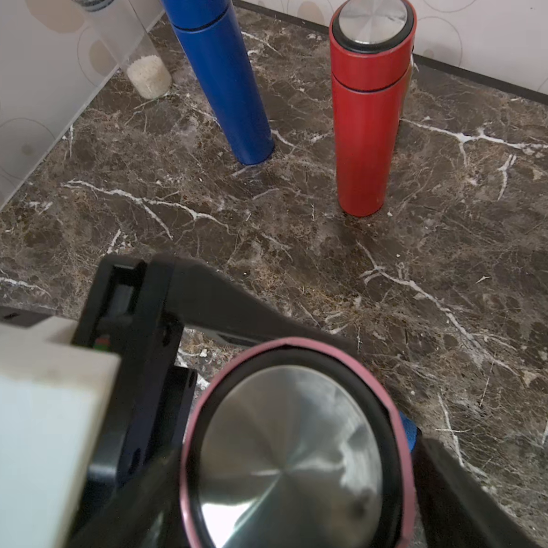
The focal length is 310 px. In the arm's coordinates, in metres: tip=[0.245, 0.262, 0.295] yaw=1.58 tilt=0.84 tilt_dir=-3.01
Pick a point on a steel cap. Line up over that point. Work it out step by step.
Steel cap: at (290, 461)
Spot straight below the gripper: (302, 458)
Error right in the picture ~ 0.000 m
Error up in the picture ~ 0.001 m
Picture right, in the arm's axes = (cos(yaw), sin(yaw)) = (cos(1.58), sin(1.58)) = (-0.009, 1.000)
Picture up, in the arm's axes = (-sin(yaw), cos(yaw)) = (-1.000, -0.009)
Move = error right * picture right + error up * picture up = 0.000 * (-0.009, 1.000) + 0.001 * (-1.000, -0.009) = (-0.001, 0.000) m
New position = tip + move = (0.245, 0.262) + (-0.001, 0.000) = (0.244, 0.262) m
Distance to move = sqrt((-0.001)**2 + 0.000**2) = 0.001 m
Lined up before the move (within 0.02 m)? 0.001 < 0.02, so yes
